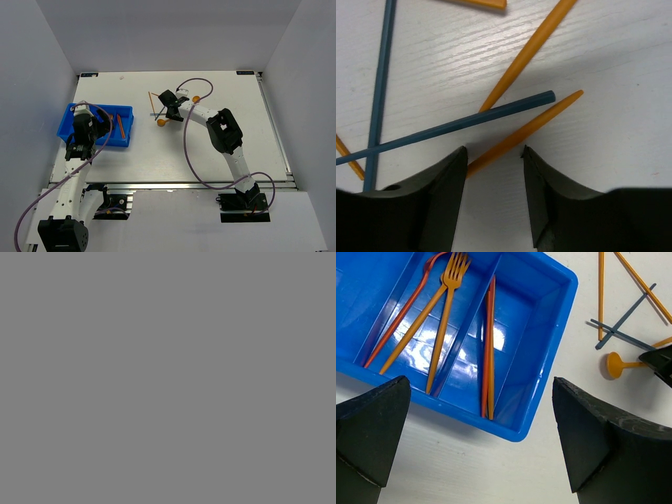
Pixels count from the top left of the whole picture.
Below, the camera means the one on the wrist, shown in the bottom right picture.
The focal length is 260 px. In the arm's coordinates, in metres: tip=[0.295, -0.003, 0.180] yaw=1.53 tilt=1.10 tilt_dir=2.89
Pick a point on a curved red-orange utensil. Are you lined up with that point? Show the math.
Curved red-orange utensil: pixel (403, 312)
Spot straight below the gripper: (440, 389)
Error right in the picture ≈ -0.041 m
Error up in the picture ≈ 0.088 m
Picture right, in the arm's axes = (cos(yaw), sin(yaw)) = (cos(1.53), sin(1.53)) = (0.041, 0.999)
Picture up, in the arm's axes = (-sin(yaw), cos(yaw)) = (-0.999, 0.041)
Move = error right × picture right + error up × picture up = -0.041 × (0.041, 0.999) + 0.088 × (-0.999, 0.041) = (-0.090, -0.037) m
Goal = tip + move = (0.295, -0.003) + (-0.090, -0.037) = (0.205, -0.040) m
Length of the move = √((-0.090)² + (-0.037)²) = 0.097 m
Lined up (within 0.02 m)? 0.097 ≥ 0.02, so no
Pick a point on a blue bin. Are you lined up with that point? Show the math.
Blue bin: pixel (530, 390)
Spot straight below the gripper: (440, 389)
Error right in the picture ≈ 0.086 m
Error up in the picture ≈ -0.001 m
Picture right, in the arm's axes = (cos(yaw), sin(yaw)) = (cos(1.53), sin(1.53)) = (0.041, 0.999)
Picture up, in the arm's axes = (-sin(yaw), cos(yaw)) = (-0.999, 0.041)
Move = error right × picture right + error up × picture up = 0.086 × (0.041, 0.999) + (-0.001) × (-0.999, 0.041) = (0.005, 0.086) m
Goal = tip + move = (0.295, -0.003) + (0.005, 0.086) = (0.300, 0.083) m
Length of the move = √(0.005² + 0.086²) = 0.086 m
Lined up (within 0.02 m)? 0.086 ≥ 0.02, so no
